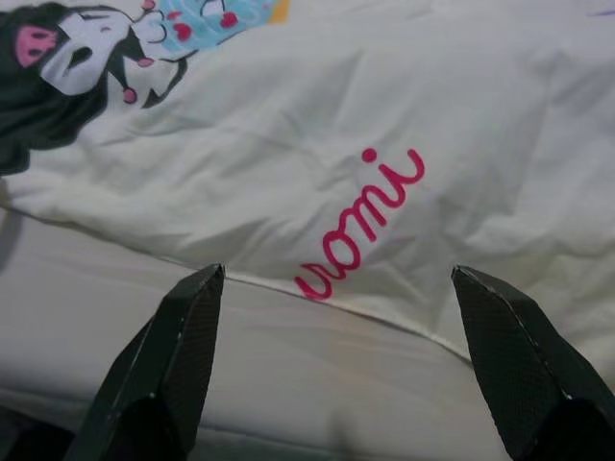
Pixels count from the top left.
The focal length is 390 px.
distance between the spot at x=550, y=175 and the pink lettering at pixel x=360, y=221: 3 in
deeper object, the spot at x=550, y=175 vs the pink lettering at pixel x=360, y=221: the pink lettering at pixel x=360, y=221
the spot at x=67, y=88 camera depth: 11 in
